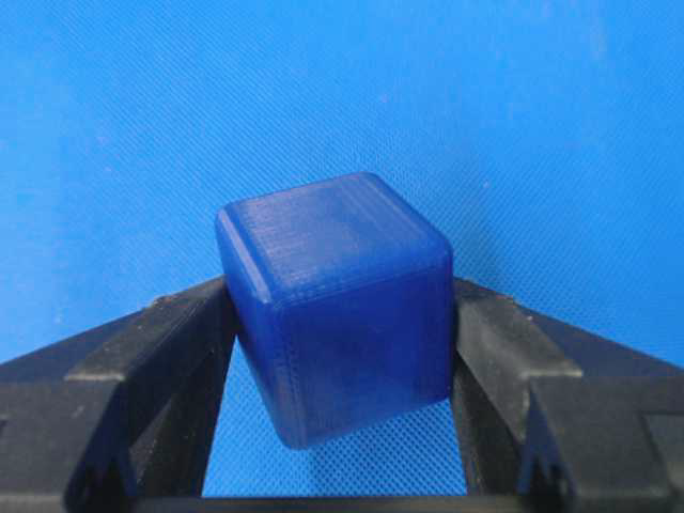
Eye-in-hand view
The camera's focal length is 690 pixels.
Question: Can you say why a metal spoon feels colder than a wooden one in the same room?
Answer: Metal conducts heat away from the skin faster than wood does.

Question: How wide is the block seen at (337,306) where the fingers would close on it?
Answer: It's about 1.5 inches across.

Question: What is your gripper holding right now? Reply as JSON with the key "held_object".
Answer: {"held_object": "blue block"}

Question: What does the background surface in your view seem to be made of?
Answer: Woven fabric

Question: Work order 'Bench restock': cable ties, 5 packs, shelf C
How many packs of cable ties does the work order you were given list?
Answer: 5 packs

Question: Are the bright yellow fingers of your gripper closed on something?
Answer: Yes, but the fingers are black, not yellow.

